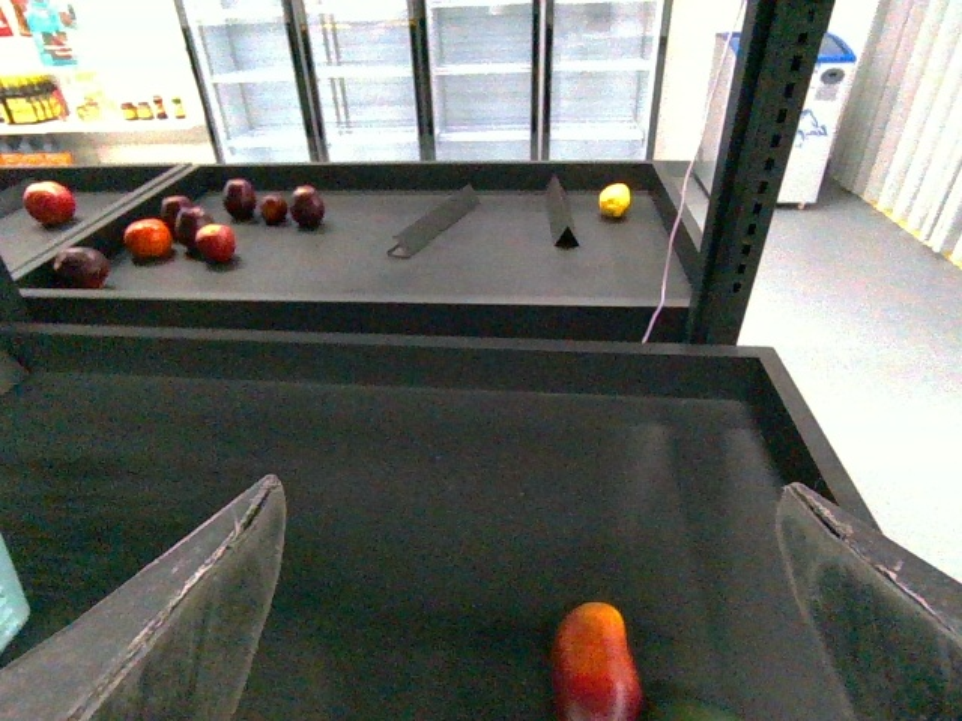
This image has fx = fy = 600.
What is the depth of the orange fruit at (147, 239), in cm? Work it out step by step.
True size ≈ 8.2 cm
Opposite edges: (145, 220), (150, 259)
Size in the image = √((150 - 145)² + (259 - 220)²) = 39 px
Distance from the camera = focal length × true size / size in the image = 600 × 8.2 / 39 = 126.2 cm
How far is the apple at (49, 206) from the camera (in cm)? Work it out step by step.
True size ≈ 9.7 cm
Opposite edges: (44, 182), (54, 224)
Size in the image = √((54 - 44)² + (224 - 182)²) = 43 px
Distance from the camera = focal length × true size / size in the image = 600 × 9.7 / 43 = 135.3 cm
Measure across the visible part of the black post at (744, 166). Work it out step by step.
True size ≈ 7.3 cm
Opposite edges: (718, 159), (782, 177)
Size in the image = √((782 - 718)² + (177 - 159)²) = 66 px
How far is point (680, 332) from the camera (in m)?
0.86
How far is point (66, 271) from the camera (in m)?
1.06
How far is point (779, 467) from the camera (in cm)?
67.5
